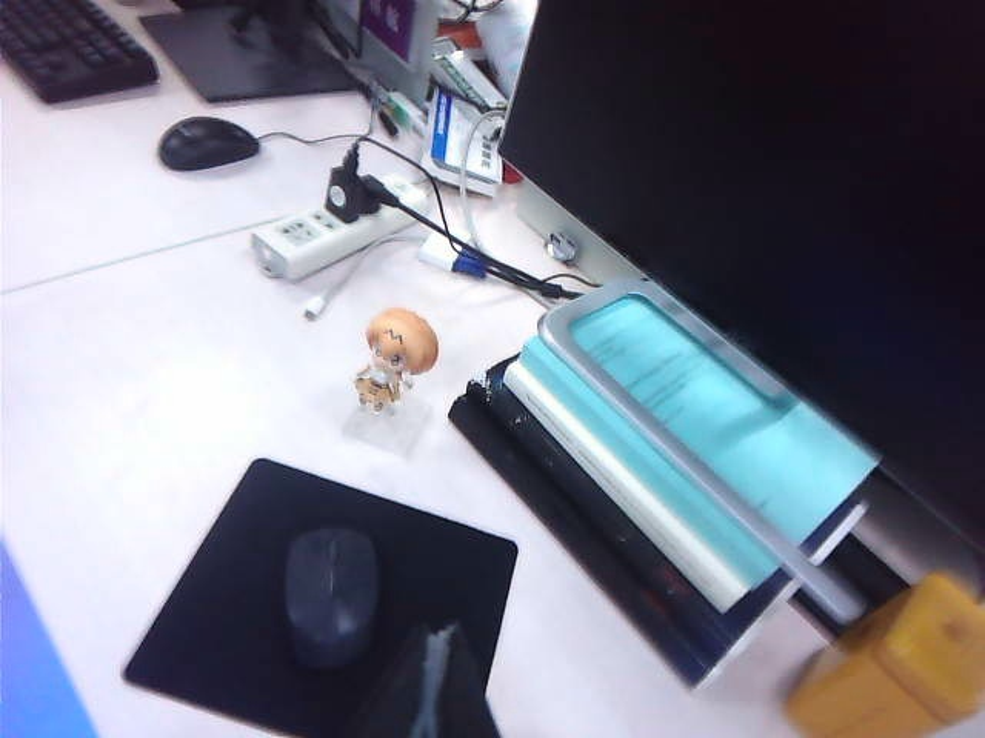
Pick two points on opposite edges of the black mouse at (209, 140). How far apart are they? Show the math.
True span ≈ 5.6 cm
Opposite edges: (209, 117), (209, 166)
Span in the image = 166 − 117 = 49 px
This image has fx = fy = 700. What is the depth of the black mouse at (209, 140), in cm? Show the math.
Depth = focal length × true span / span in the image = 700 × 5.6 / 49 = 80.0 cm
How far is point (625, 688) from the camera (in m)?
0.499
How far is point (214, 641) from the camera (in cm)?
45.6
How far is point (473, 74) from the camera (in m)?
0.928
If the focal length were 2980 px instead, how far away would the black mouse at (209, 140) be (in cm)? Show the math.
Depth = focal length × true span / span in the image = 2980 × 5.6 / 49 = 340.6 cm
